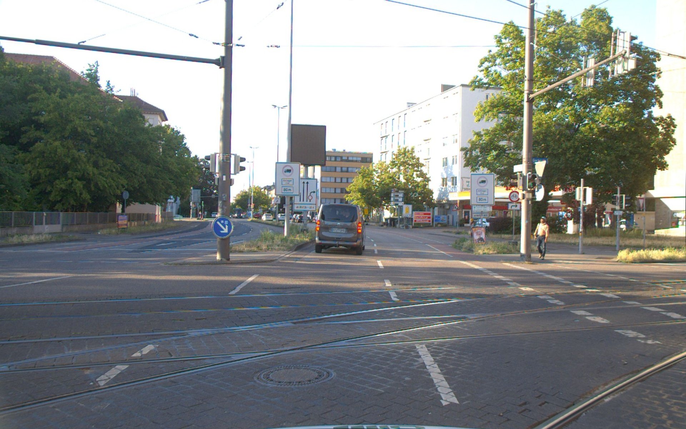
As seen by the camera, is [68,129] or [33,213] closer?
[33,213]

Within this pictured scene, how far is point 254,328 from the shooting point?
26.4 feet

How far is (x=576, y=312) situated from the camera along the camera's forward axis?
388 inches

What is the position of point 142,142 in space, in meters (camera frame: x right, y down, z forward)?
(-15.73, -4.93, 43.91)

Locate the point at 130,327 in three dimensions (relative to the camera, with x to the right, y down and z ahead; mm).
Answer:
(-2988, 1520, 7923)

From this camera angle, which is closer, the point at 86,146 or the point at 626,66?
the point at 626,66

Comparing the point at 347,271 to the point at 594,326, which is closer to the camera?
the point at 594,326

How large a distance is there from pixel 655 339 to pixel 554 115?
102ft

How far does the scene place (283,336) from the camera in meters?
7.50

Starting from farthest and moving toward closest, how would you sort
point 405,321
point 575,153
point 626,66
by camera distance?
point 575,153
point 626,66
point 405,321

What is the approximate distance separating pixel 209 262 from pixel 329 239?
207 inches

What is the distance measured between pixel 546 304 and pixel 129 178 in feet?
134

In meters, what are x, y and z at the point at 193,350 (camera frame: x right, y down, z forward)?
(-1.78, 1.51, 6.60)

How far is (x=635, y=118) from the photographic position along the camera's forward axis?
36.1m

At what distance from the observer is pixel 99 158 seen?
1718 inches

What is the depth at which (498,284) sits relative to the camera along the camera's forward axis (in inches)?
558

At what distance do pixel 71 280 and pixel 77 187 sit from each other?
29.2 m

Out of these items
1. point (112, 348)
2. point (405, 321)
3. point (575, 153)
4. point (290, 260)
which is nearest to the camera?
point (112, 348)

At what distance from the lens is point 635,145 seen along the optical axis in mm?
35352

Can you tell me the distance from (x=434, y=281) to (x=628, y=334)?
657cm

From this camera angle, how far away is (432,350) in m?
6.79

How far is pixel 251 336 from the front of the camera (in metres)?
7.37

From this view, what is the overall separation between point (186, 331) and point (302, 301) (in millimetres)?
3113
